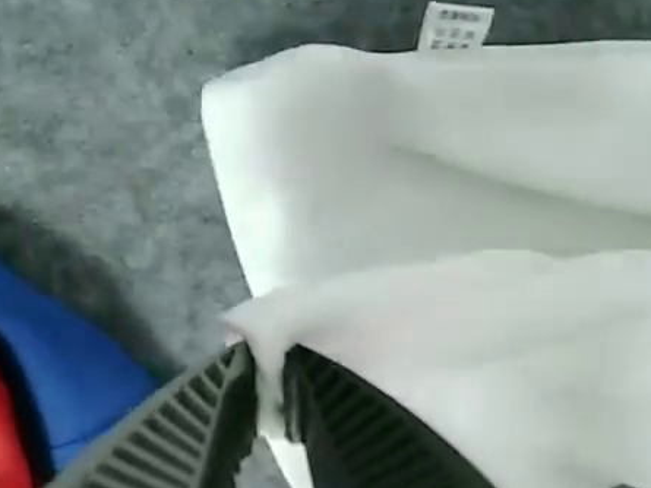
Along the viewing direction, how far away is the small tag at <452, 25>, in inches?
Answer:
6.5 inches
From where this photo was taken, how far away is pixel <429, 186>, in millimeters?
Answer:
163 millimeters
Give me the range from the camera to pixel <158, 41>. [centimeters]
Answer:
16.5 centimeters
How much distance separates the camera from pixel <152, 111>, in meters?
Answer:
0.169 meters
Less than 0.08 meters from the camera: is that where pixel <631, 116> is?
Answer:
no
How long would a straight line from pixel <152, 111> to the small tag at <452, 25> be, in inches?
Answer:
3.1 inches
